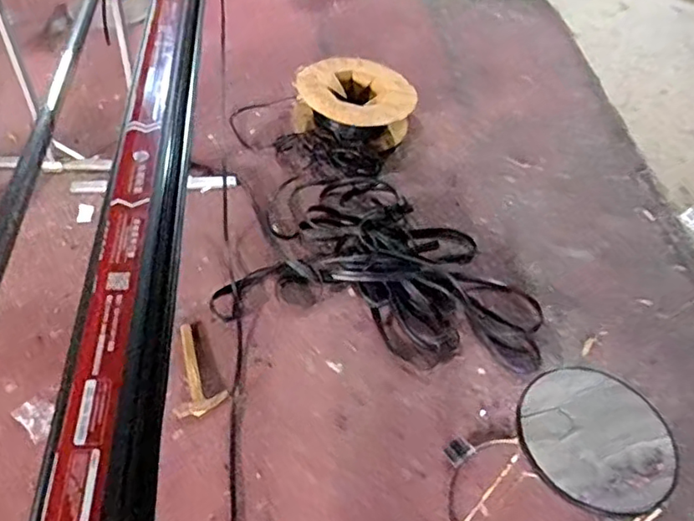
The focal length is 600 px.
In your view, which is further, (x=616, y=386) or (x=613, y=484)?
(x=616, y=386)

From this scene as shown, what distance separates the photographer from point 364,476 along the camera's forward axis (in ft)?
5.03

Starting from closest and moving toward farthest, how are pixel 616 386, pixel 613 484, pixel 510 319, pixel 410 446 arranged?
pixel 613 484, pixel 616 386, pixel 410 446, pixel 510 319

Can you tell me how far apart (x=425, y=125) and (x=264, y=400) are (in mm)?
1296

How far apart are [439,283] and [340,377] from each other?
435 millimetres

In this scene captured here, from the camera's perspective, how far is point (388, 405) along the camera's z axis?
1662 millimetres

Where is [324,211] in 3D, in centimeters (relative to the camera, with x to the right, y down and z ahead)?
(-7.8, -16.7, 207.0)

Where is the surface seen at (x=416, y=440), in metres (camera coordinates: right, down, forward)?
(0.176, 0.461, 1.602)

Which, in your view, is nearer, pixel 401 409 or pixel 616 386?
pixel 616 386

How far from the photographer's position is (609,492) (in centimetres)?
111.9

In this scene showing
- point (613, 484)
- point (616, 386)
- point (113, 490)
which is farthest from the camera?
point (616, 386)

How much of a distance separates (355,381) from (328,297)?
0.953 ft

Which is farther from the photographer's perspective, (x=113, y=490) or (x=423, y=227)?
(x=423, y=227)

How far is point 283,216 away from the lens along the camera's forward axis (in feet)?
6.64

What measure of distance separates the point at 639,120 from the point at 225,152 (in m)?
1.72

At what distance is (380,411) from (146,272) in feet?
3.42

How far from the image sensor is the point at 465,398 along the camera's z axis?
1712mm

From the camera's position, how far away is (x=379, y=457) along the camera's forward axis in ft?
5.12

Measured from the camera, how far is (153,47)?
41.43 inches

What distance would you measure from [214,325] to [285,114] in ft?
3.46

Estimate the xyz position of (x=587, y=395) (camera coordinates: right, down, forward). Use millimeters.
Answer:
(474, 268, 1263)

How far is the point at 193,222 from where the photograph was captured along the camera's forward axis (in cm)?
196.9

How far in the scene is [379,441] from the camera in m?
1.58
